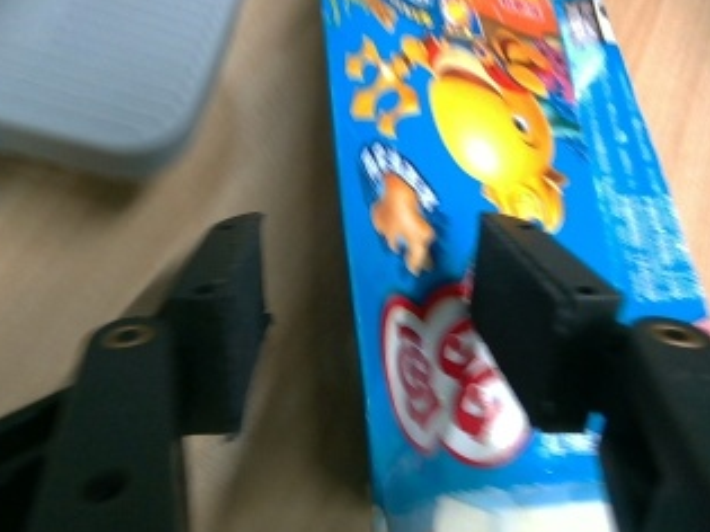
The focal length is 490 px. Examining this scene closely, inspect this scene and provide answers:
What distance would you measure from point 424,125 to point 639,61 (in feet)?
0.45

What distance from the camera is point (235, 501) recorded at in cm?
9.6

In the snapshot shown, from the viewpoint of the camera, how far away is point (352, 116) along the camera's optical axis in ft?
0.36

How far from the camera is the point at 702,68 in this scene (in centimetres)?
21.7

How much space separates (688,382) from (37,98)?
10.7 centimetres

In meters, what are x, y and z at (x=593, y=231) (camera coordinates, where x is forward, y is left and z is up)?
(0.131, -0.063, 0.009)

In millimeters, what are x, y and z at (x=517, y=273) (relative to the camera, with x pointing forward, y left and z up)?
(85, -28, -1)

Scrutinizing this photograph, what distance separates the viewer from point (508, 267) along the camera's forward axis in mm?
88

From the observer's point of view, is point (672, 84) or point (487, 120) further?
point (672, 84)

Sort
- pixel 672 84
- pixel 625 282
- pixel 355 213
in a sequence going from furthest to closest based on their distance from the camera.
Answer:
1. pixel 672 84
2. pixel 625 282
3. pixel 355 213

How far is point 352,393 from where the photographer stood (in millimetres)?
112

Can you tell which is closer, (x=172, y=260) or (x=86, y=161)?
(x=86, y=161)

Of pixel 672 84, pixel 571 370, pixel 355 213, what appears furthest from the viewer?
pixel 672 84

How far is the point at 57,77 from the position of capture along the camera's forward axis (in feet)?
0.27

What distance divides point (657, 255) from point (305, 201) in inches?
3.69

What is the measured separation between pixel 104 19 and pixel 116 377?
0.07m

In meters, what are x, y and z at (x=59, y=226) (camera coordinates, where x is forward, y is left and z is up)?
(0.103, 0.064, 0.009)

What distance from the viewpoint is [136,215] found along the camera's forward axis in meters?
0.11

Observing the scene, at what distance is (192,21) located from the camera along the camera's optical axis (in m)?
0.10

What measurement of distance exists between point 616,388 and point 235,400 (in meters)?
0.06

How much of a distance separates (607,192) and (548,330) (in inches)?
3.10

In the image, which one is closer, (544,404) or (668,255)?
(544,404)

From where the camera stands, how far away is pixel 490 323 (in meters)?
0.09
